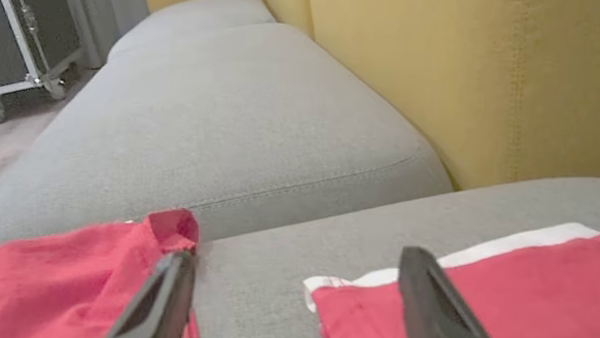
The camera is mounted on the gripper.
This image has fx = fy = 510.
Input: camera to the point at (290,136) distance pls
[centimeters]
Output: 58.1 centimeters
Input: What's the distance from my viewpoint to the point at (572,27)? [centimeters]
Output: 45.0 centimeters
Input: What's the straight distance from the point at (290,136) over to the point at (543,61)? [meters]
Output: 0.261 meters
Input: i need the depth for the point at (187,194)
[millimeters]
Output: 517 millimeters
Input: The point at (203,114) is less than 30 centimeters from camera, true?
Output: no
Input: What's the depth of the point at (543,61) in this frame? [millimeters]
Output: 466 millimeters
